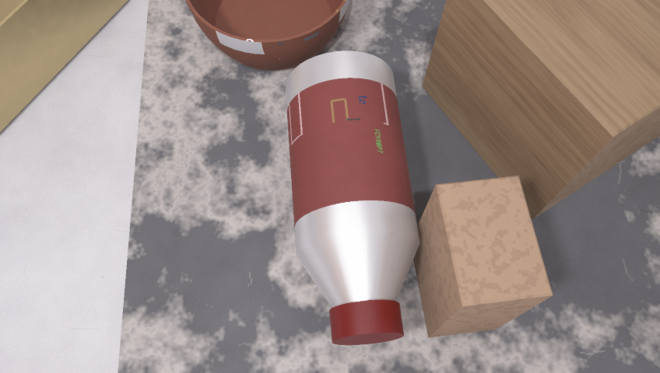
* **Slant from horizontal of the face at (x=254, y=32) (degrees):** 0
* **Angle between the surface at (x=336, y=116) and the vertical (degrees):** 80
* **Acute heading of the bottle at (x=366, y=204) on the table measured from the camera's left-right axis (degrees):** 85
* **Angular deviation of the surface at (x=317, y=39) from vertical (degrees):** 7
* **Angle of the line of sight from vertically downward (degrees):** 24
